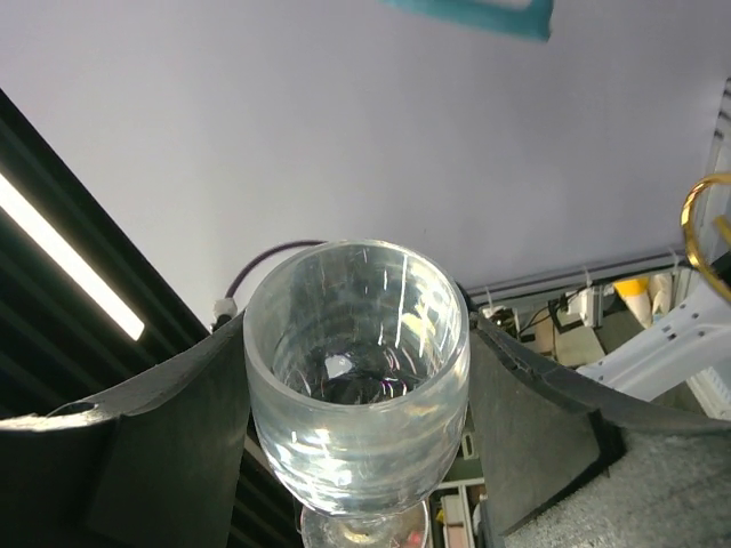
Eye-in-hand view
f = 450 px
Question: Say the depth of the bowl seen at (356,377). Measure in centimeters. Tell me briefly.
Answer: 17.1cm.

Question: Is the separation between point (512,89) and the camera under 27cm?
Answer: No

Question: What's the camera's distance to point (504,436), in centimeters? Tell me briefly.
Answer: About 9.9cm from the camera.

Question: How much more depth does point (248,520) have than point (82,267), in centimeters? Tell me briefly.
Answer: The gap is 93.6cm.

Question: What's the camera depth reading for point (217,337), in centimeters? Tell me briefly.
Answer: About 11.8cm.

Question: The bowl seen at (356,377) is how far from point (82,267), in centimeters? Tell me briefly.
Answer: Somewhere around 228.9cm.

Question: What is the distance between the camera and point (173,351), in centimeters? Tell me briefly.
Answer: It's 270.9cm away.

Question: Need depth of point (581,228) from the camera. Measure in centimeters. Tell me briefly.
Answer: It's 73.5cm away.

